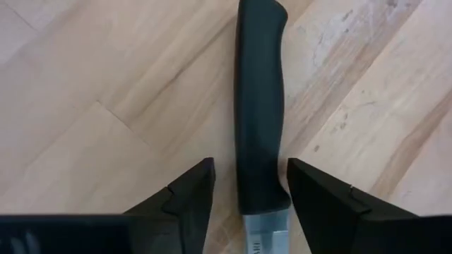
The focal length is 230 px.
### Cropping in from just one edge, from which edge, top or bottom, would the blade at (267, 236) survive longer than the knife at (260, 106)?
top

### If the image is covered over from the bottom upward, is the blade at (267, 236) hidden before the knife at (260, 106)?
yes

